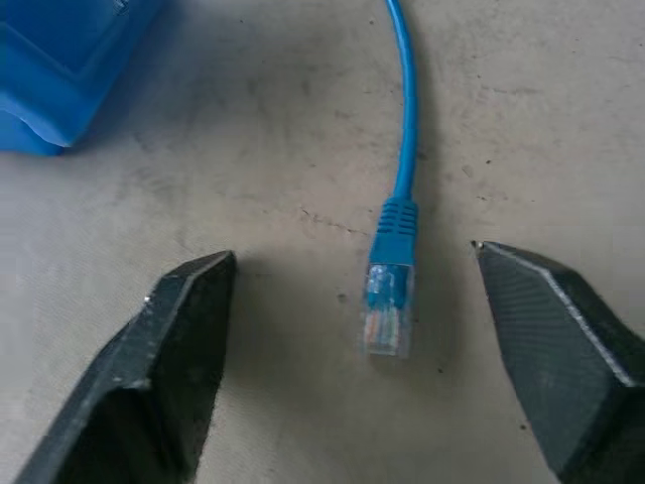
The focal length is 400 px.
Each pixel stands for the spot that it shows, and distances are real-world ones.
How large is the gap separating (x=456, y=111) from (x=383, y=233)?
5.5cm

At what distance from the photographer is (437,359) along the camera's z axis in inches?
3.54

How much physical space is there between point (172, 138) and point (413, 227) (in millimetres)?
79

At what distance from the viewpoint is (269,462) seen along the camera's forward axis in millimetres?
80

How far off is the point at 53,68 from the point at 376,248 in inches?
3.57

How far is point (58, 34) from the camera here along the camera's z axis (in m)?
0.098

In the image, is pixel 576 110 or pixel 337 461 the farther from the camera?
pixel 576 110

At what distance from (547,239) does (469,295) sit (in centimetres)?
2.8

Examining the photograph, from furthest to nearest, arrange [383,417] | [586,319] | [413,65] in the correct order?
1. [413,65]
2. [383,417]
3. [586,319]

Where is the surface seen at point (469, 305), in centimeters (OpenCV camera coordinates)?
(3.5, 1.5, 9.6)

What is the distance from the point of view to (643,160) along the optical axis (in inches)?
4.59

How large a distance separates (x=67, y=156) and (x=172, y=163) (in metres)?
0.034

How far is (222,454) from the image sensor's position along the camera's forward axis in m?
0.081

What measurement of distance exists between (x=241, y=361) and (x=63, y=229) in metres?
0.063

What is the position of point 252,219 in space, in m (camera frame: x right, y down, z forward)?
(-0.019, -0.007, 0.109)

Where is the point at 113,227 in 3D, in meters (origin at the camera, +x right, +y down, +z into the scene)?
(-0.057, -0.004, 0.108)

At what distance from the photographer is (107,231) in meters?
0.107

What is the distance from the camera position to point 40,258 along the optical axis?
10.3 cm

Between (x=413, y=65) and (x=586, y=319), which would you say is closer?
(x=586, y=319)

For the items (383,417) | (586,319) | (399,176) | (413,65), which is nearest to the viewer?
(586,319)

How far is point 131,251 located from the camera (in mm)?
104

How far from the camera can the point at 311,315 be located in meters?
0.095

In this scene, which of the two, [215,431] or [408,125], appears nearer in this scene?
[215,431]
